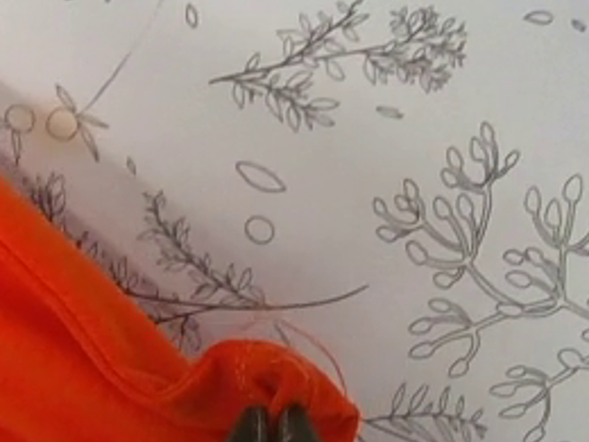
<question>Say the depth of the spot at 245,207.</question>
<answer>19.5 centimetres</answer>
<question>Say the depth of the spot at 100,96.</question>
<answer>19.4 centimetres</answer>
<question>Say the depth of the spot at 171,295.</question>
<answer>19.4 centimetres</answer>
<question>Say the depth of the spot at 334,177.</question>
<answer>19.7 centimetres</answer>
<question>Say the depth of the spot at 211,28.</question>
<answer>19.5 centimetres</answer>
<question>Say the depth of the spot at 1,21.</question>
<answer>19.2 centimetres</answer>
